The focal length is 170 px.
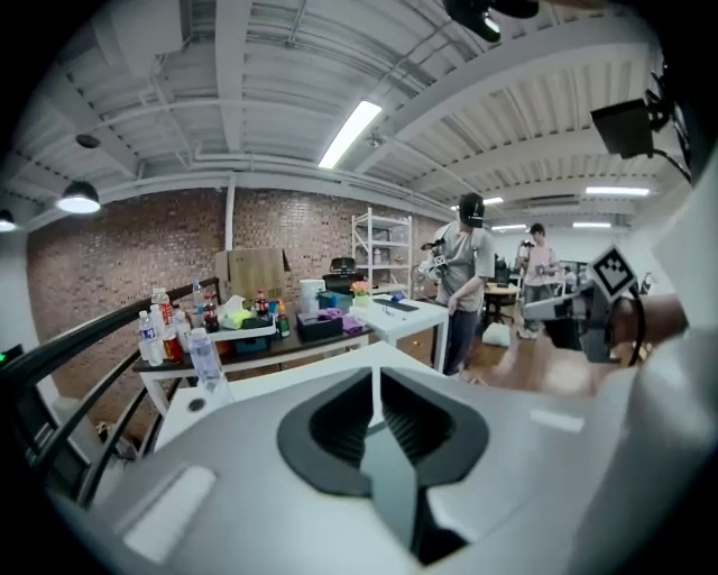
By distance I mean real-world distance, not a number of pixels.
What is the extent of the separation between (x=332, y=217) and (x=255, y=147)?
168.1cm

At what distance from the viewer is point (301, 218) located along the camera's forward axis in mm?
2581

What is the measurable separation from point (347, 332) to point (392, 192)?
10.691 ft

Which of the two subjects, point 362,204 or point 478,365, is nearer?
point 478,365

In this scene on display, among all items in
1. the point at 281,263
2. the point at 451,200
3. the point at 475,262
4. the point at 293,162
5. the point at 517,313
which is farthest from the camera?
the point at 451,200

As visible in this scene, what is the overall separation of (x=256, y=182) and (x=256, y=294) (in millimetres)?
2338

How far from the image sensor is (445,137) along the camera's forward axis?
1.732m

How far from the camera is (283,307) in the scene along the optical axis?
786 mm

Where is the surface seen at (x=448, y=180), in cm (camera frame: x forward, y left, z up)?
(261.6, -152.6, 192.8)

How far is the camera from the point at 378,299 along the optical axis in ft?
4.733

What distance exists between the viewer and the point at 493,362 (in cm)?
149.8

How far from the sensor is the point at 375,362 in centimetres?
56.8

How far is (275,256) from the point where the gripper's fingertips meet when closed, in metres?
0.915

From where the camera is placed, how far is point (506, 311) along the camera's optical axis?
2.808 metres

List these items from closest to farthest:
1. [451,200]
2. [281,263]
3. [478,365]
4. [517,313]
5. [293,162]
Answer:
[281,263] → [478,365] → [293,162] → [517,313] → [451,200]

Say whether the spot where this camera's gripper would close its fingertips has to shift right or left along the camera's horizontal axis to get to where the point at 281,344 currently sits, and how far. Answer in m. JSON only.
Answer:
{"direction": "left", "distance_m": 0.394}

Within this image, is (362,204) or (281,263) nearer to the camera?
(281,263)

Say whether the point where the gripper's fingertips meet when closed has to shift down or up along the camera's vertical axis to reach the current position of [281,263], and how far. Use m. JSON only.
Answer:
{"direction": "up", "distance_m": 0.177}

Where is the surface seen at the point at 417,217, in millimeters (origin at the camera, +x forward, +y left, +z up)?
(3864, -1297, 1665)

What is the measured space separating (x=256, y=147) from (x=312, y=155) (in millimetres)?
871

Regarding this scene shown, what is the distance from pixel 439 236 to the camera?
4.097 feet

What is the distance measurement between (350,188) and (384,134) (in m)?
1.518

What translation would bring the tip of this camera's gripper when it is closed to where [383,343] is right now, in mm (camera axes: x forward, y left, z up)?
(601, -72, -200)

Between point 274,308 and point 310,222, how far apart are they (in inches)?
88.77

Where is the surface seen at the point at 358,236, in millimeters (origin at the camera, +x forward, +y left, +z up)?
(2949, 116, 876)

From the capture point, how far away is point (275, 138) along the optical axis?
5.598 feet

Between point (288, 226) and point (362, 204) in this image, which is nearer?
point (288, 226)
